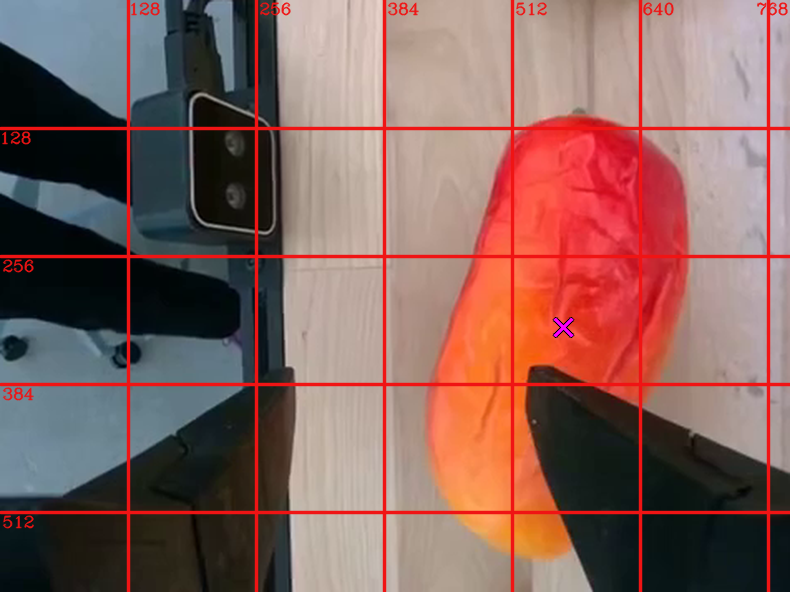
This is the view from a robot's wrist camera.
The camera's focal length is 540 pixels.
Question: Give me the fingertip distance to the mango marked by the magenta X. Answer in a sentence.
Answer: The separation between the fingertips and the mango marked by the magenta X measures 42 millimetres.

